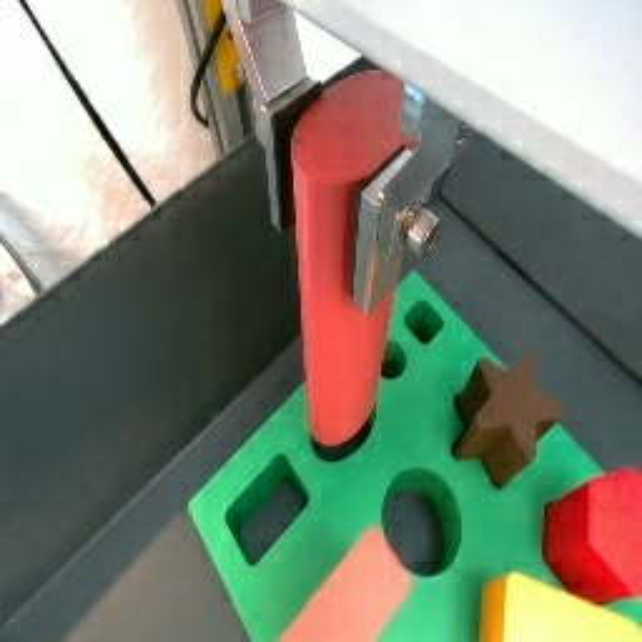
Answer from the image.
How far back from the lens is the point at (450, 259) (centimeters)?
about 40.5 centimeters
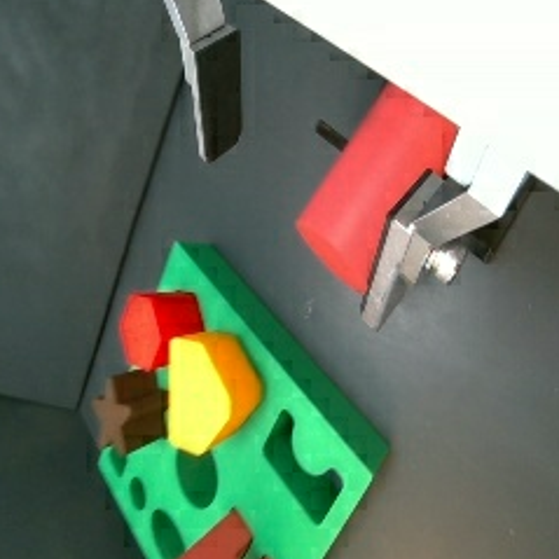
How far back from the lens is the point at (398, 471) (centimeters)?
about 29.3 centimeters
